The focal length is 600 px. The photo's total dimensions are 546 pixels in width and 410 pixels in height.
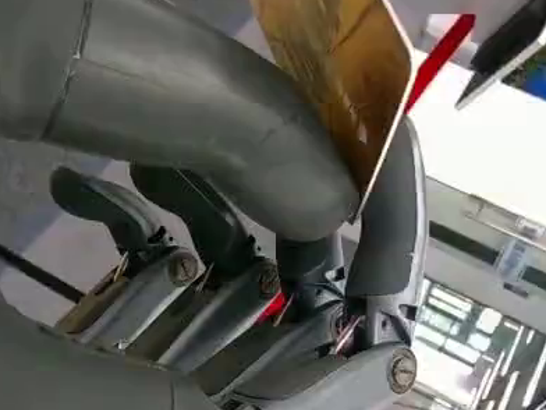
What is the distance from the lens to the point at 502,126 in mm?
3608

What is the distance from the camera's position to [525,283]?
377.8cm

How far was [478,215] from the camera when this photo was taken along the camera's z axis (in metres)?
3.38

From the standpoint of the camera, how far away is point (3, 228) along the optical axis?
1742mm
